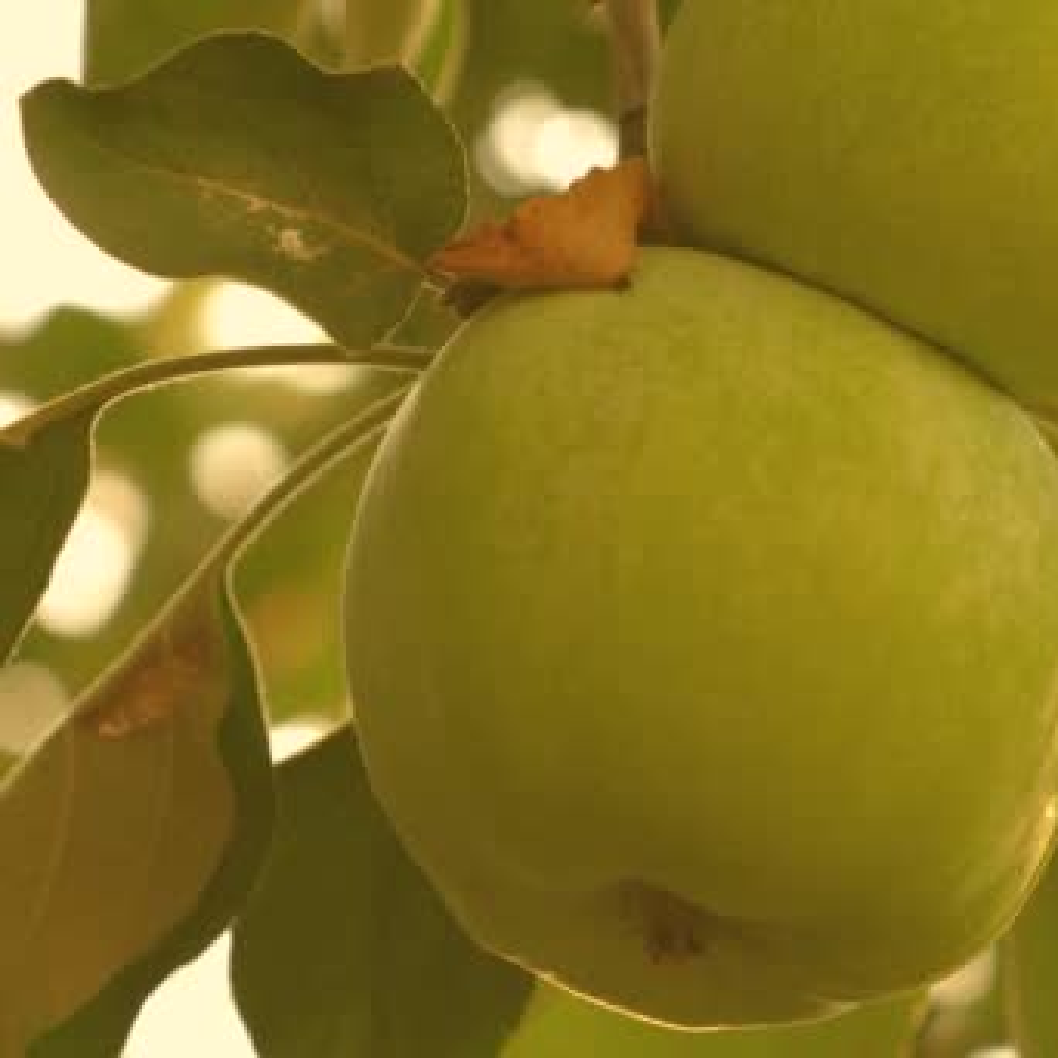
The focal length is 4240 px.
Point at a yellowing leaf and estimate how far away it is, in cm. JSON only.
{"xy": [558, 236], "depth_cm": 38.8}
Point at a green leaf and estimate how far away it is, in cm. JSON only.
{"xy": [258, 177], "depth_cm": 42.1}
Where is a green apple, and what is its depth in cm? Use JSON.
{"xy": [719, 648], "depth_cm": 36.5}
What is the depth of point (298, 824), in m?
0.47
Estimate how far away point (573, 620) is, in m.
0.37
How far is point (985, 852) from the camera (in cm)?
38.4
